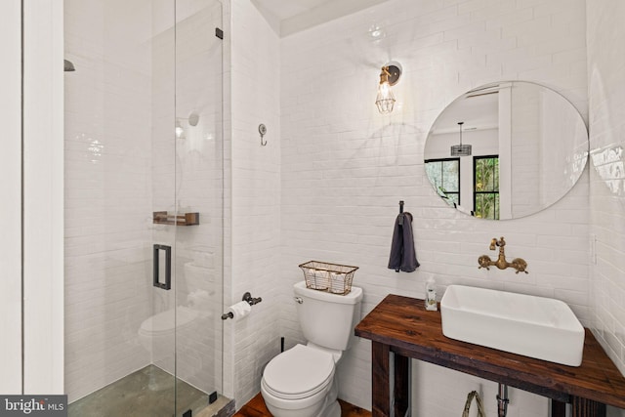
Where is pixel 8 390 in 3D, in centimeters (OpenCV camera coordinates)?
(-70, 42, 69)

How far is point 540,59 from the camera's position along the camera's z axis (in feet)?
5.04

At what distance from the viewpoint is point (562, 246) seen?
1496 millimetres

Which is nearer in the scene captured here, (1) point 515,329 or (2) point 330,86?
(1) point 515,329

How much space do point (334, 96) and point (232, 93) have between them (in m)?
0.70

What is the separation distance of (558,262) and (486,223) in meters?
0.36

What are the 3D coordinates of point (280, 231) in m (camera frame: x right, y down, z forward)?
(-0.25, 0.18, 2.37)

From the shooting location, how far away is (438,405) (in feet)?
5.90

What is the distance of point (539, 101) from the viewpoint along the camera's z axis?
5.06 ft

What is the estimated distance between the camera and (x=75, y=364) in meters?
1.33

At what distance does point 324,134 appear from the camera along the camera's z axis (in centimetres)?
216

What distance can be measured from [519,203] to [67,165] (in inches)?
83.3

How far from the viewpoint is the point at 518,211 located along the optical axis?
159 centimetres

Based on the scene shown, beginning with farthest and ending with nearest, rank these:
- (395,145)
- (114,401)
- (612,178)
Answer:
(395,145) → (114,401) → (612,178)

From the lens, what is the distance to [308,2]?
2.14m

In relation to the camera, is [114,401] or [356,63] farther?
[356,63]

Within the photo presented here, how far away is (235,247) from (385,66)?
150 cm

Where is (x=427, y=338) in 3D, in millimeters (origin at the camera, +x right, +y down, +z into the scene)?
(520, 588, 1359)

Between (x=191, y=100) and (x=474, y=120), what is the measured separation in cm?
162

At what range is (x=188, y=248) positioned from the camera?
174 cm

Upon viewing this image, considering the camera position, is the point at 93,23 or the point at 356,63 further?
the point at 356,63

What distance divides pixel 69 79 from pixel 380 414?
199 cm

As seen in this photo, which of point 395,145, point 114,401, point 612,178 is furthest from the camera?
point 395,145
